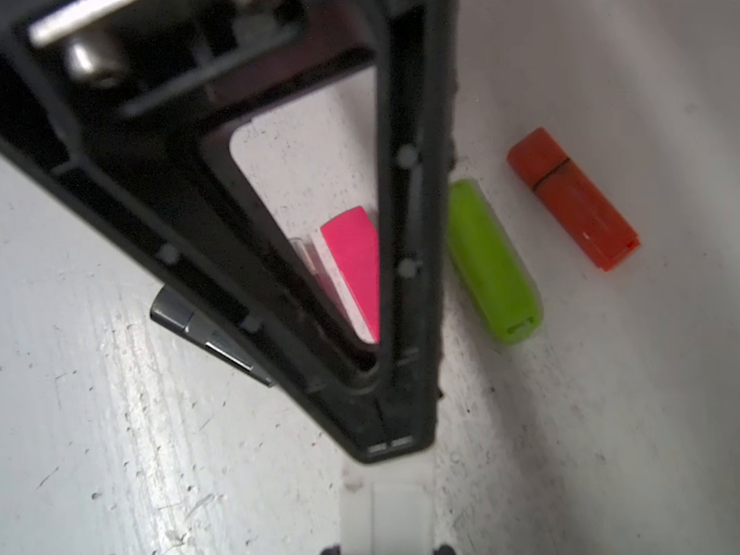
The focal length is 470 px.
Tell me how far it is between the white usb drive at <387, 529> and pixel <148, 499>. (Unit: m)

0.105 meters

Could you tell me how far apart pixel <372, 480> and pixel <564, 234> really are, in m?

0.124 meters

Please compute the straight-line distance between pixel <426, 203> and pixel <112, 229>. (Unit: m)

0.042 meters

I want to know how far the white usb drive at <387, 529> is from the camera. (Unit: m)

0.089 meters

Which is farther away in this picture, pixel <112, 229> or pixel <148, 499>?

Pixel <148, 499>

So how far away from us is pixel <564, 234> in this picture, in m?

0.176 meters

